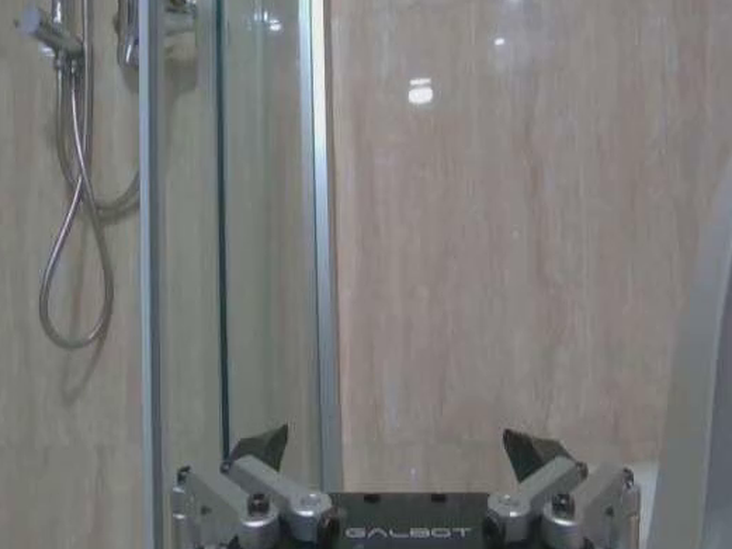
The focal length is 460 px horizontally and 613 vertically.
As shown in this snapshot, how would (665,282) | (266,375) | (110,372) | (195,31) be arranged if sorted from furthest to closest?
1. (110,372)
2. (665,282)
3. (266,375)
4. (195,31)

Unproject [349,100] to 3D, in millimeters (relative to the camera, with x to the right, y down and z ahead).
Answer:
(-34, -244, 868)

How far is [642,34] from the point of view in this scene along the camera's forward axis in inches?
30.87

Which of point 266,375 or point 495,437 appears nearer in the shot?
point 266,375

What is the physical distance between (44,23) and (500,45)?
78.5 cm

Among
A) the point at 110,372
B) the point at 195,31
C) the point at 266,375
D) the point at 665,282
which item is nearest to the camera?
the point at 195,31

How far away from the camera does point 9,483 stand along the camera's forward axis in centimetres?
89.0

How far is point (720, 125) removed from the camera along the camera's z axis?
30.70 inches

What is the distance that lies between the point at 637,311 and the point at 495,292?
0.24 meters

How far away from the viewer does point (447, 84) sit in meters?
0.83

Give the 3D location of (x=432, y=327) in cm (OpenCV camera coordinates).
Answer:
(11.9, 7.5, 83.3)

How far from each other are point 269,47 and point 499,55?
16.03 inches

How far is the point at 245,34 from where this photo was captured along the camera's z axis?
0.54m

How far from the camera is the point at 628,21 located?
0.79m

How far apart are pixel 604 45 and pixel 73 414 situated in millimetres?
1101

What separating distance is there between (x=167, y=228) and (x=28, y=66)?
2.516 ft

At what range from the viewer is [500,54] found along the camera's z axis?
817 mm

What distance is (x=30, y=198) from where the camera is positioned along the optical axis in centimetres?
91.4

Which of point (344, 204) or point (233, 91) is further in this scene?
point (344, 204)

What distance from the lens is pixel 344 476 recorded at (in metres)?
0.83

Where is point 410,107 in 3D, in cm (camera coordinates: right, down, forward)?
(8.1, -23.0, 85.0)

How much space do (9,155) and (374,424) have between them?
82.3cm

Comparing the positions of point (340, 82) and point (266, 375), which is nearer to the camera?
point (266, 375)
